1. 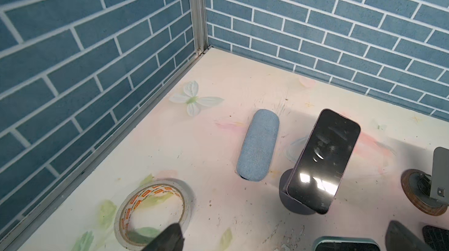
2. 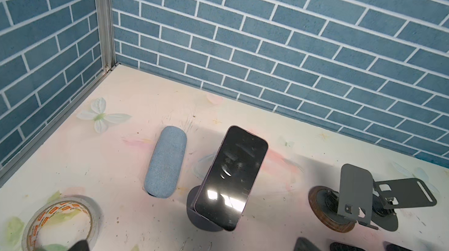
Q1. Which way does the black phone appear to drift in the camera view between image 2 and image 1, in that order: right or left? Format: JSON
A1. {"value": "right"}

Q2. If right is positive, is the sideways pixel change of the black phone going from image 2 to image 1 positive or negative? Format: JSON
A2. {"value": "positive"}

